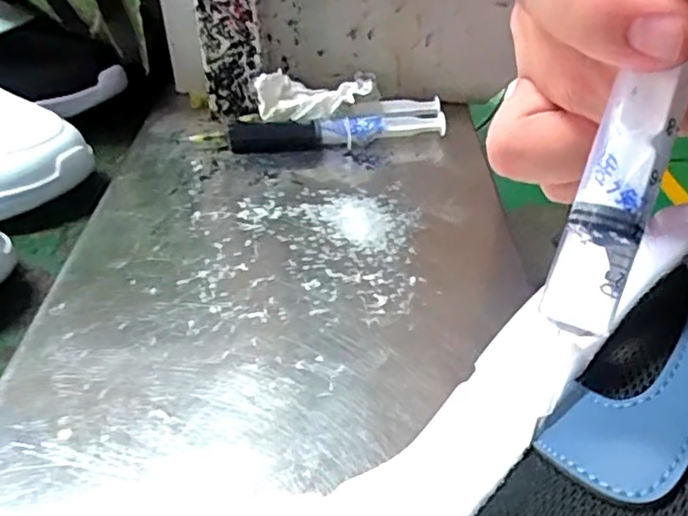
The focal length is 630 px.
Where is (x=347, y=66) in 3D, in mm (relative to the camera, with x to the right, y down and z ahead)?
(3, -148, 492)

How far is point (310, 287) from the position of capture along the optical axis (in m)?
0.315

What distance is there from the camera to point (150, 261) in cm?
33.4

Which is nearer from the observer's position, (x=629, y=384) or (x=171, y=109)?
(x=629, y=384)

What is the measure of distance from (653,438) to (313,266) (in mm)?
229

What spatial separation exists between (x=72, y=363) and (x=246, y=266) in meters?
0.092

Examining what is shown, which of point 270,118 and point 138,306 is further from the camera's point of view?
point 270,118

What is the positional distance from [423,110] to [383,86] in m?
0.052

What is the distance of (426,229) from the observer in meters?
0.358

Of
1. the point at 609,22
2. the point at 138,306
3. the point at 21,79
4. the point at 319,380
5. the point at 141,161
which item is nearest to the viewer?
the point at 609,22

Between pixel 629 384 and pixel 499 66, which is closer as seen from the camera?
pixel 629 384

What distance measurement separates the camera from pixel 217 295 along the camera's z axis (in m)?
0.312

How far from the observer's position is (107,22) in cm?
48.1

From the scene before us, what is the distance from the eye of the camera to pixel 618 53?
12.4 centimetres

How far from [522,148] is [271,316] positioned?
166 millimetres

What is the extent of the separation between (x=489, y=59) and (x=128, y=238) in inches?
12.04

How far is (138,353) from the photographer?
0.923ft

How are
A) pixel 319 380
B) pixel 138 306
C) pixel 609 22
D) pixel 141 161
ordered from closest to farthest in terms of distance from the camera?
pixel 609 22 < pixel 319 380 < pixel 138 306 < pixel 141 161

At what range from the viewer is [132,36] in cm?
48.2

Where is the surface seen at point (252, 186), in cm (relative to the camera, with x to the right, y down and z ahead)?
(-5.5, -4.4, 39.4)

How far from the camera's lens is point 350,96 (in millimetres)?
435

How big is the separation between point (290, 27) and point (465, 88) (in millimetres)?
143

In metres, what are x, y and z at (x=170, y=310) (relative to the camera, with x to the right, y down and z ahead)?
(-0.080, 0.025, 0.302)
